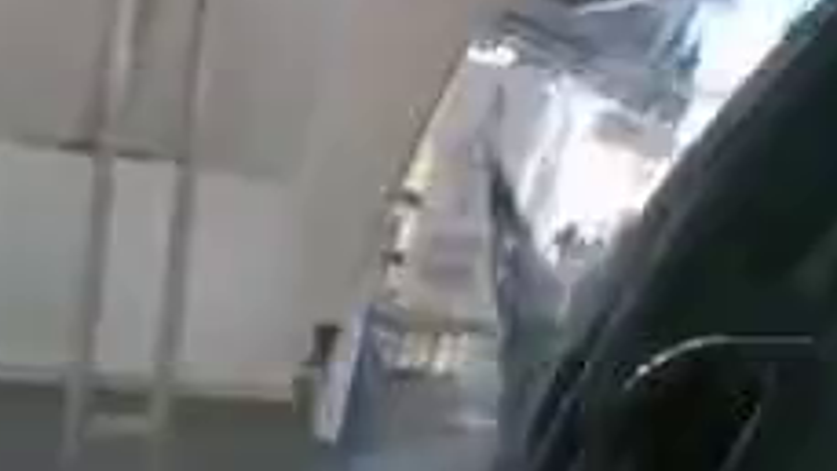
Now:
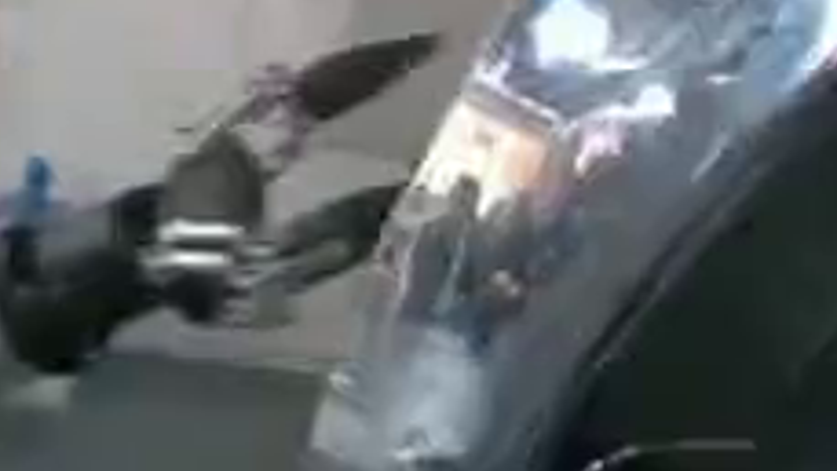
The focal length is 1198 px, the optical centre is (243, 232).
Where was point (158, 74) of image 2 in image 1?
out of view
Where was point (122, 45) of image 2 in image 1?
out of view
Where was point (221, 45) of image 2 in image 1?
out of view
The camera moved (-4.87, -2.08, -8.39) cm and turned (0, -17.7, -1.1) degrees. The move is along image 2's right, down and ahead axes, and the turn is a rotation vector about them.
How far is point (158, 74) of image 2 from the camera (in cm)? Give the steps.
Match in image 1: out of view, so can't triangulate
Depth ≈ 324.1 cm
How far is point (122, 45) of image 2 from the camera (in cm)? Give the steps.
Match in image 1: out of view, so can't triangulate
Depth ≈ 322.9 cm
